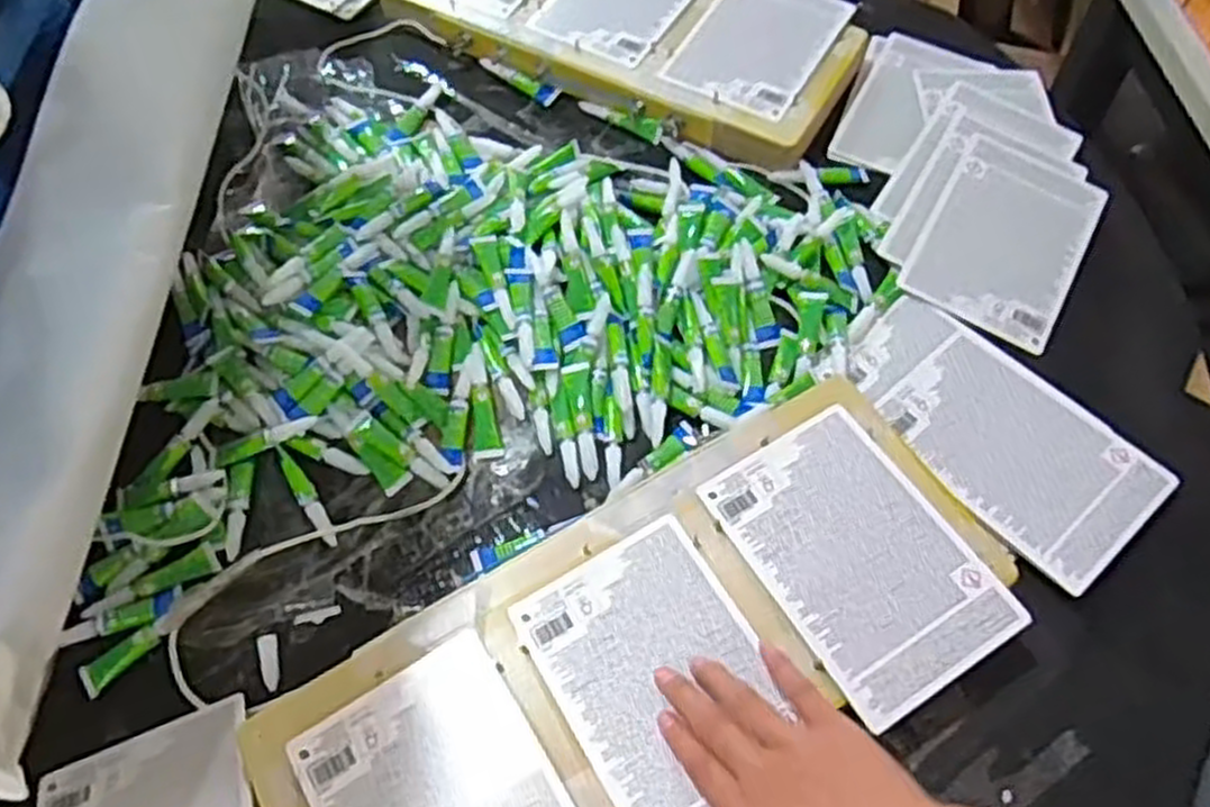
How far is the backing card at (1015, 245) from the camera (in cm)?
69.8
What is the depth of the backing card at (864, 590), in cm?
53.4
